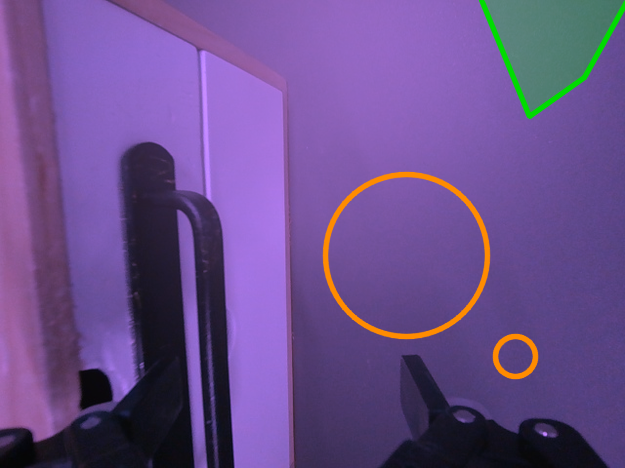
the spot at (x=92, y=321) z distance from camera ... 14.2 cm.
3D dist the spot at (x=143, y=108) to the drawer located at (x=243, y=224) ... 9.7 cm.
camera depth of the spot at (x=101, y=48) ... 14.0 cm.
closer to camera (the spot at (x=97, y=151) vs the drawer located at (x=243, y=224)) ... The spot at (x=97, y=151).
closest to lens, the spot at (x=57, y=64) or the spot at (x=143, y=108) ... The spot at (x=57, y=64).
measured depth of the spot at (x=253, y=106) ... 25.1 cm.
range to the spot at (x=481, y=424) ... 10.1 cm.
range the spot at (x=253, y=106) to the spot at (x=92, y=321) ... 16.7 cm.
